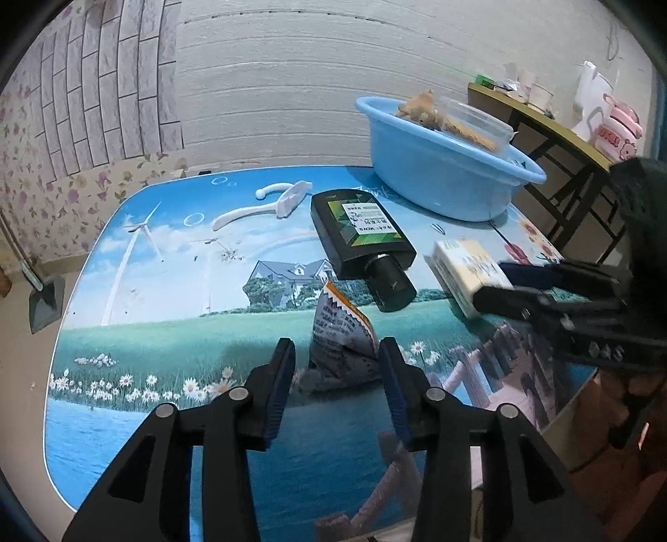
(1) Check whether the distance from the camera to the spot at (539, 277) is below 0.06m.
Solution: no
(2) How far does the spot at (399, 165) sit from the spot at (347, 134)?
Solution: 0.549m
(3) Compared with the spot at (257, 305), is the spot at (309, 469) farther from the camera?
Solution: no
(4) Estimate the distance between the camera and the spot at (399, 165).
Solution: 0.242m
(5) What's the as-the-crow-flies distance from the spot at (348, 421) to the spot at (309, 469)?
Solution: 0.032m
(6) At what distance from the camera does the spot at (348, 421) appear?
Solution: 0.115m
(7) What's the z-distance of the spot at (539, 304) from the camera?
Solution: 0.104m
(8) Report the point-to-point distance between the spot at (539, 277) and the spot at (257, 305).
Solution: 0.206m
